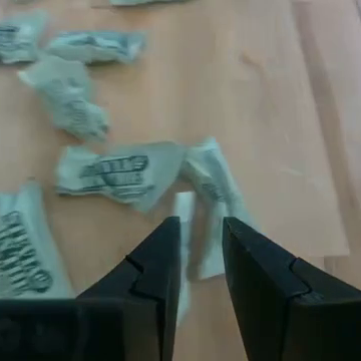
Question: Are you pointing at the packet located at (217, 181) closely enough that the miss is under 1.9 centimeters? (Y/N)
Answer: Y

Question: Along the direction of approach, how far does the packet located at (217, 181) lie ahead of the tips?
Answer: 3.5 centimeters

